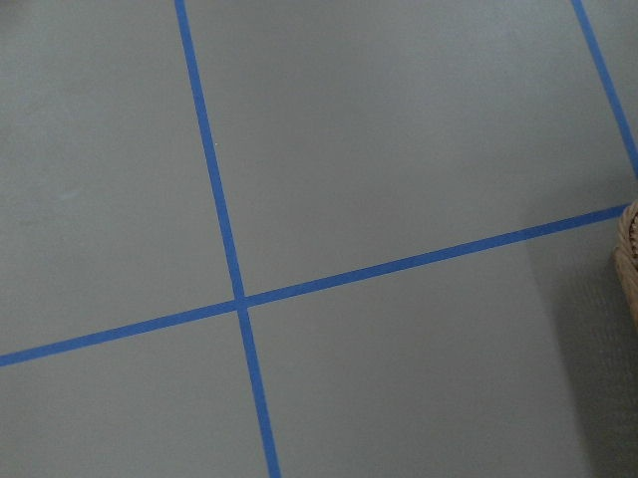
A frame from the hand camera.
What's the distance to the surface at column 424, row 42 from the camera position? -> 47.6 centimetres
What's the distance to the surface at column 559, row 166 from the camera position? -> 45.2 centimetres
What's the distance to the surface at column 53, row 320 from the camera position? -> 43.6 centimetres
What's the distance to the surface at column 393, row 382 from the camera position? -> 42.3 centimetres
